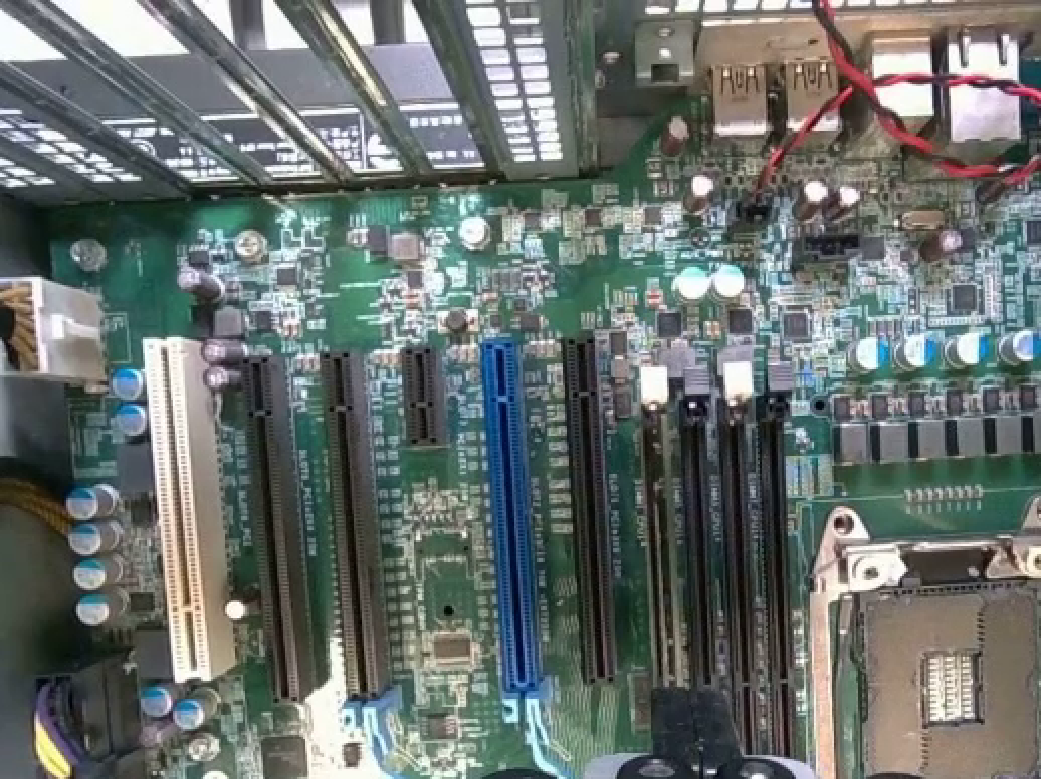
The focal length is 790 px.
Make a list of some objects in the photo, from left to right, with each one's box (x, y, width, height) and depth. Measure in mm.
blue and silver capacitor: [64, 484, 57, 38], 203 mm
blue and silver capacitor: [68, 520, 57, 38], 202 mm
blue and silver capacitor: [72, 554, 55, 38], 203 mm
blue and silver capacitor: [76, 588, 55, 40], 203 mm
blue and silver capacitor: [109, 367, 38, 35], 201 mm
blue and silver capacitor: [113, 404, 36, 36], 202 mm
blue and silver capacitor: [139, 683, 42, 36], 205 mm
white PCI slot: [143, 337, 92, 344], 195 mm
blue and silver capacitor: [173, 687, 46, 44], 206 mm
black expansion slot: [243, 355, 79, 346], 203 mm
black expansion slot: [320, 351, 72, 348], 203 mm
black expansion slot: [400, 345, 48, 103], 204 mm
blue expansion slot: [482, 339, 59, 358], 204 mm
black expansion slot: [561, 333, 56, 352], 210 mm
black expansion slot: [641, 408, 46, 279], 212 mm
black RAM slot: [679, 398, 38, 289], 204 mm
black RAM slot: [719, 402, 45, 351], 210 mm
black RAM slot: [758, 396, 42, 363], 210 mm

